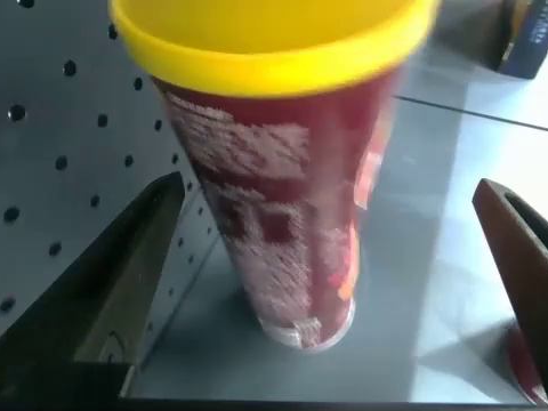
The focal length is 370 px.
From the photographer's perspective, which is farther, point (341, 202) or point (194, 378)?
point (194, 378)

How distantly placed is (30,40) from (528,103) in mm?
403

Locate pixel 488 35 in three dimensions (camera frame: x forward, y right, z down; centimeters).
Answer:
(42.5, 25.5, -20.2)

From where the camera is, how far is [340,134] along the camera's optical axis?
83 millimetres

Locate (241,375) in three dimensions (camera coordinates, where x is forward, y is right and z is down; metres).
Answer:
(0.229, -0.020, 0.104)

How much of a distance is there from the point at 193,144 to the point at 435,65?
1.285 feet

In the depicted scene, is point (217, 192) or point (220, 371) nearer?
point (217, 192)

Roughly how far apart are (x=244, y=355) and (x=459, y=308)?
14.4cm

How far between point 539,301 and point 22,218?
16.2 centimetres

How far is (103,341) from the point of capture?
0.08 m

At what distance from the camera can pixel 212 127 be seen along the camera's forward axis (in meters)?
0.08

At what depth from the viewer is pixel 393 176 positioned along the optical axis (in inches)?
12.27

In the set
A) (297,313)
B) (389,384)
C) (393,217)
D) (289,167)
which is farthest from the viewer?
(393,217)

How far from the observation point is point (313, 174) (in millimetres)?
90

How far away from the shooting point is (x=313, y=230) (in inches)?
4.33

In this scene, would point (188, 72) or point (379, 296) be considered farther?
point (379, 296)

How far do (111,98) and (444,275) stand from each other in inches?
9.08

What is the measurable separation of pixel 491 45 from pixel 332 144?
0.44 m

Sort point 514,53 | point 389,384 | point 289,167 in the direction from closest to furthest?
point 289,167 < point 389,384 < point 514,53

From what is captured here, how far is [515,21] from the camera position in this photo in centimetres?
35.0

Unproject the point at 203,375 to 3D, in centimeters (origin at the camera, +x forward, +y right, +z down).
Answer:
(23.1, -4.3, 10.4)

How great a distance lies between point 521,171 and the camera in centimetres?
30.2

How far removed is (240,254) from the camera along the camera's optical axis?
0.423 feet
